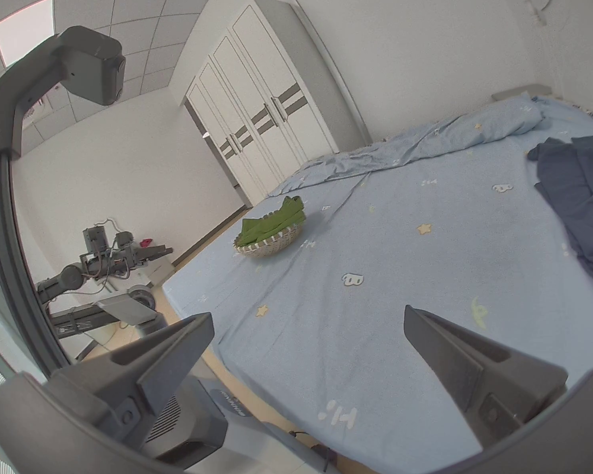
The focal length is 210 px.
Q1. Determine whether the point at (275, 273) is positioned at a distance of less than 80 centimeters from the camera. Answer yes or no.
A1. yes

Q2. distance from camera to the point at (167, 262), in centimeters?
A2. 297.7 centimeters

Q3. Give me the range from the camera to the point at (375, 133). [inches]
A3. 68.0 inches

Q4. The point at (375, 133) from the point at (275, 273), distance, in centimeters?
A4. 175.7 centimeters

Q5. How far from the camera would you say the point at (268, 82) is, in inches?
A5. 56.9 inches

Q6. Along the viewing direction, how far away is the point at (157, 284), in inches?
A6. 112.3 inches

